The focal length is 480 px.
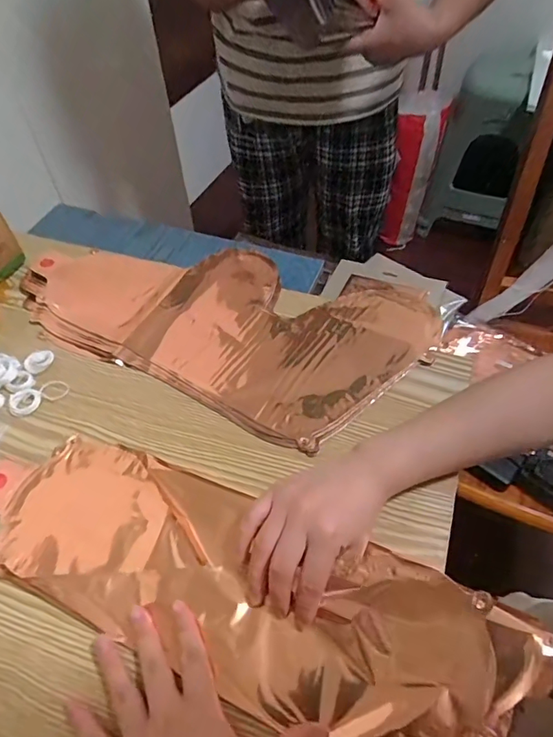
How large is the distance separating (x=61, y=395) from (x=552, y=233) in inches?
73.90

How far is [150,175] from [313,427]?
48.52 inches

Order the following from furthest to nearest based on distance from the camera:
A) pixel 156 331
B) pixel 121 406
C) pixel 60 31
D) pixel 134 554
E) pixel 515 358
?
pixel 60 31
pixel 515 358
pixel 156 331
pixel 121 406
pixel 134 554

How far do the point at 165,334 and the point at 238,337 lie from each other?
0.254 feet

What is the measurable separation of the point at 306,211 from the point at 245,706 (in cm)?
97.8

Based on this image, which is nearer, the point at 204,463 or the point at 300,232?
the point at 204,463

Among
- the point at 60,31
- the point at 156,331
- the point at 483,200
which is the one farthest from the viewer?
the point at 483,200

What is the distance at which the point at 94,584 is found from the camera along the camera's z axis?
0.353 metres

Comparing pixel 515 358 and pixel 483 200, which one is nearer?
pixel 515 358

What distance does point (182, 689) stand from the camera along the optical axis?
30.0cm

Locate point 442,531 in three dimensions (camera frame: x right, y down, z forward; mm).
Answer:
(132, 129, 373)

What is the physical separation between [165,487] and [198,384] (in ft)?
0.366

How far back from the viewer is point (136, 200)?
4.687 feet

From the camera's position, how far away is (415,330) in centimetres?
50.7

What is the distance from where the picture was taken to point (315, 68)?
0.803 m

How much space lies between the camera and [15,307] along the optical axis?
0.550 meters

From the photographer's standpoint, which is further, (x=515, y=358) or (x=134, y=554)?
(x=515, y=358)

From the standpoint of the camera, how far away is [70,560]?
1.201ft

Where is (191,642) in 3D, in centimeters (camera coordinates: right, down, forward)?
(-5.7, 18.5, 32.0)

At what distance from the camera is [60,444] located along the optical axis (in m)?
0.430

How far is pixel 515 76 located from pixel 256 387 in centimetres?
246.1

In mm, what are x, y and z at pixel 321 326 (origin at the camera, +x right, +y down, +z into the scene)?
(47, -44, 508)

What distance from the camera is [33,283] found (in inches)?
22.25
